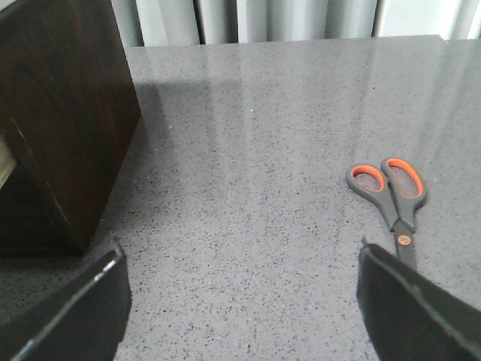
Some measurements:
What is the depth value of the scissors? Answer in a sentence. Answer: I'd estimate 36.6 cm.
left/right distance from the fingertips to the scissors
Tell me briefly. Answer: Best guess: 15.6 cm right.
